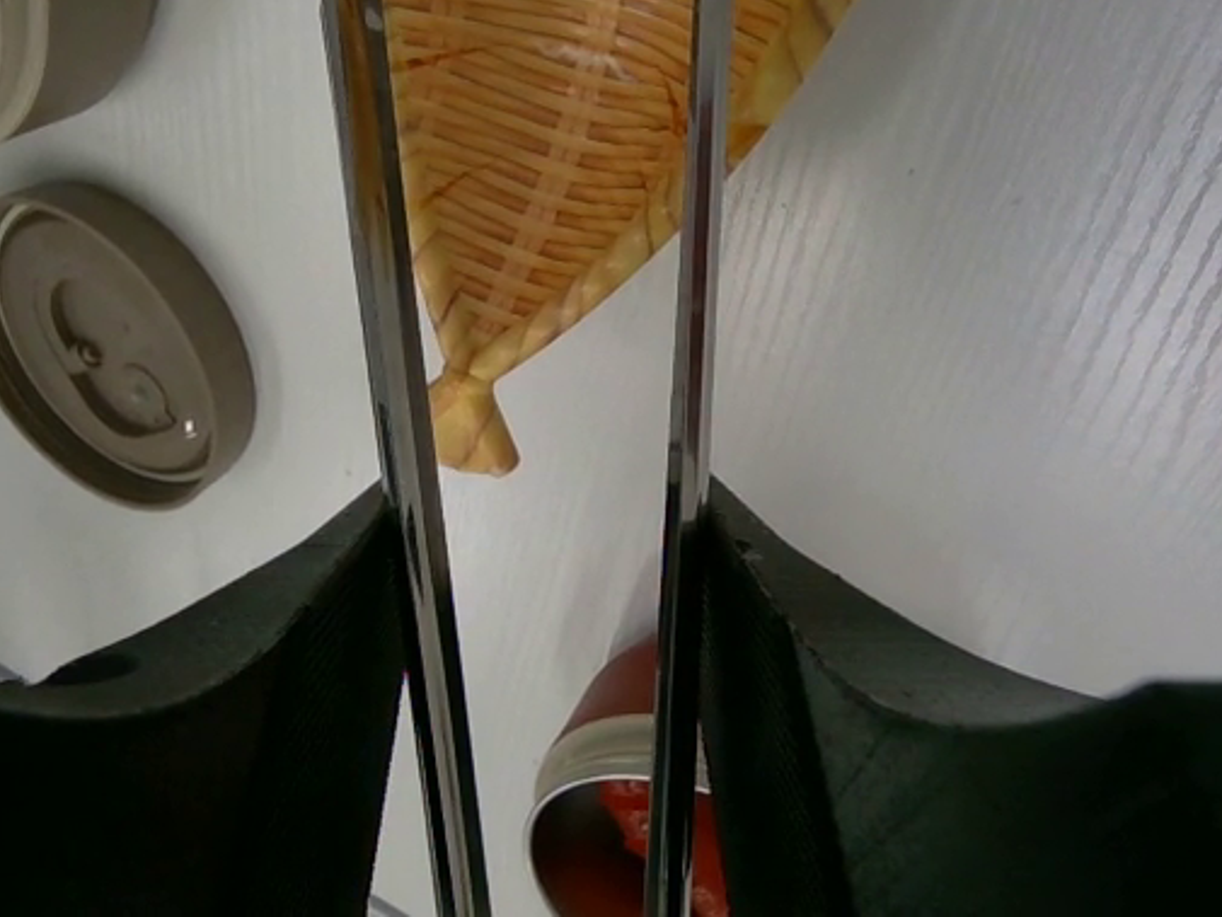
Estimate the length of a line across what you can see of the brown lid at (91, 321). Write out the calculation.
Physical span ≈ 11.3 cm
Edge pixels: (5, 198), (206, 485)
Span in pixels = √((206 - 5)² + (485 - 198)²) = 350 px
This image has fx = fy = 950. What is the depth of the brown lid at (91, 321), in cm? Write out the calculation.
Depth = focal length · physical span / span in pixels = 950 · 11.3 / 350 = 30.7 cm
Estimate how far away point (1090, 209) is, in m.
0.180
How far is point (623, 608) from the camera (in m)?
0.283
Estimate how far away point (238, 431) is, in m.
0.309
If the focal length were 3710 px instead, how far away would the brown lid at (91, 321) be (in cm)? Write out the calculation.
Depth = focal length · physical span / span in pixels = 3710 · 11.3 / 350 = 119.8 cm
